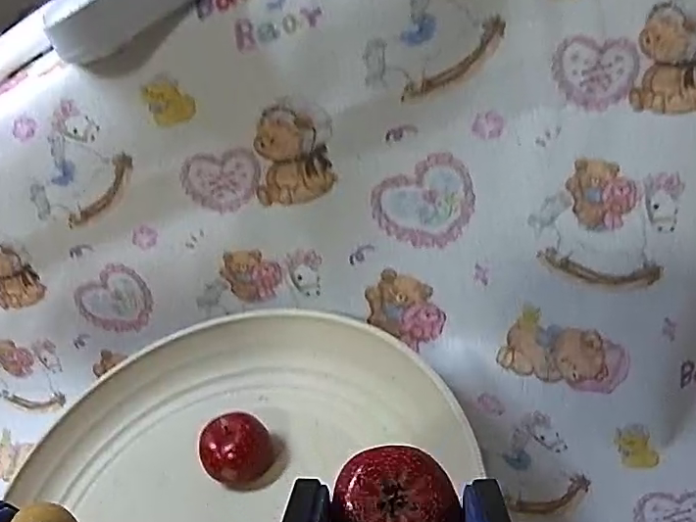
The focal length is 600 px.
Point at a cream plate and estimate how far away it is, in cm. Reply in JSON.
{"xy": [123, 406], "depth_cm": 23.2}
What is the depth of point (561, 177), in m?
0.187
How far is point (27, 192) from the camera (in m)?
0.187
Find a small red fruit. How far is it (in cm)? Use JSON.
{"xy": [235, 450], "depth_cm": 19.3}
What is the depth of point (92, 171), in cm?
18.5
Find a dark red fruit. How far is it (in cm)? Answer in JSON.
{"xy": [397, 509], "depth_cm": 11.6}
